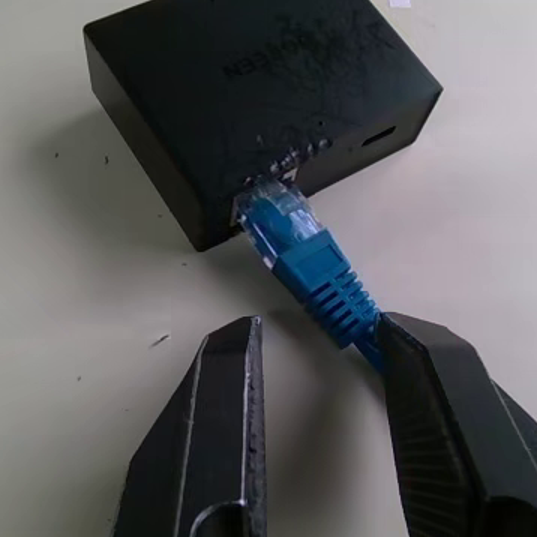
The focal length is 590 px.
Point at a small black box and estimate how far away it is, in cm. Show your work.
Location: (264, 68)
Edge pixels: (130, 145), (380, 15)
Size in the image = √((380 - 130)² + (145 - 15)²) = 282 px
Actual size ≈ 5.5 cm
Depth = focal length · actual size / size in the image = 590 · 5.5 / 282 = 11.5 cm
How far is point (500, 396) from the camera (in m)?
0.071
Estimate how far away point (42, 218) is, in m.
0.114
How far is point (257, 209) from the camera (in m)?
0.103
